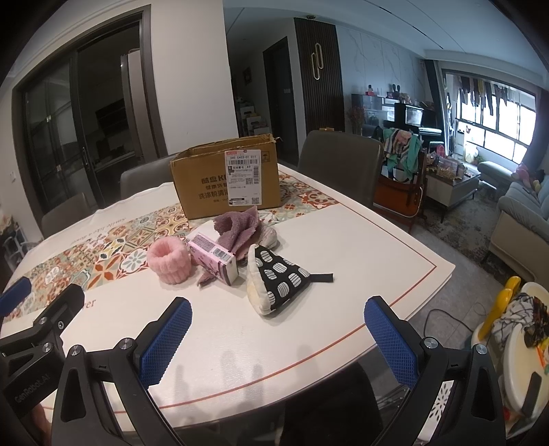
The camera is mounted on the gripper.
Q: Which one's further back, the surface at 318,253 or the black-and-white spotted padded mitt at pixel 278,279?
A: surface at 318,253
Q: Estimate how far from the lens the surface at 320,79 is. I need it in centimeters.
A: 217.8
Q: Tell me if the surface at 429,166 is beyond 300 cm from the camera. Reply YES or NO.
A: NO
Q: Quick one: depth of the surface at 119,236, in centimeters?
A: 45.9
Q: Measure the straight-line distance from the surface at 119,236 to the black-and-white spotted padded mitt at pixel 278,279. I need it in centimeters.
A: 48.4
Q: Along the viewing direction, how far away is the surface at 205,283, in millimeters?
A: 299
